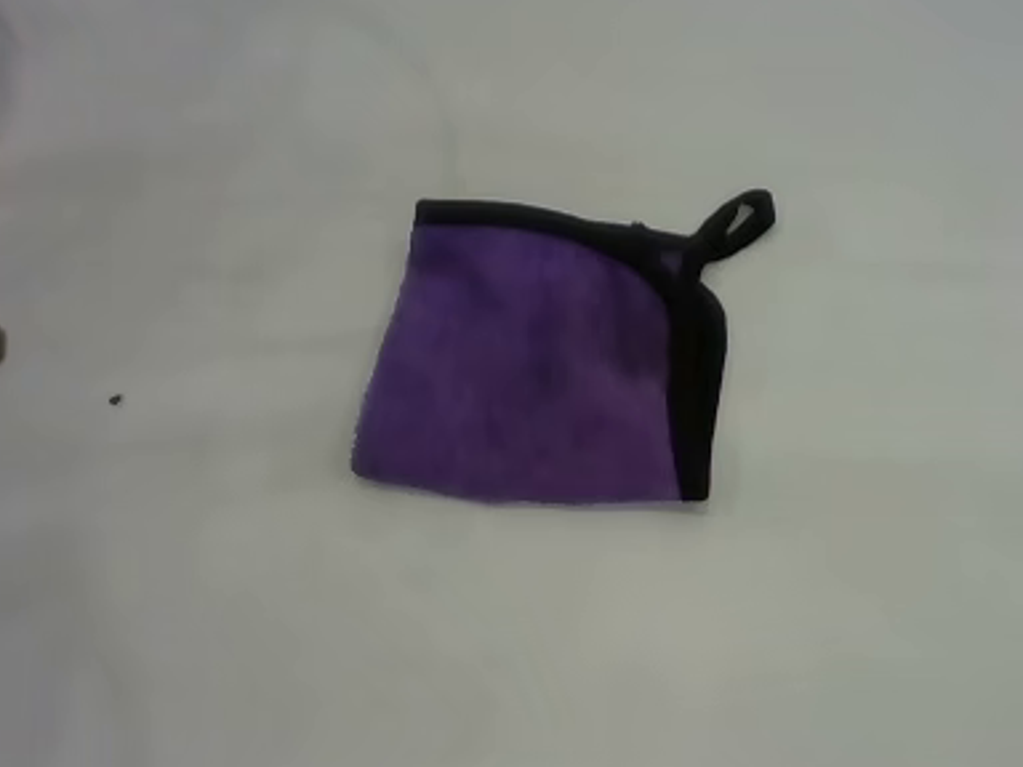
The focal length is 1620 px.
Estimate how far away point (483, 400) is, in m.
0.549
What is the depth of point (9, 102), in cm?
63.1
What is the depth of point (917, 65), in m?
0.646
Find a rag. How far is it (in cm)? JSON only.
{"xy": [536, 374], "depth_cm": 55.2}
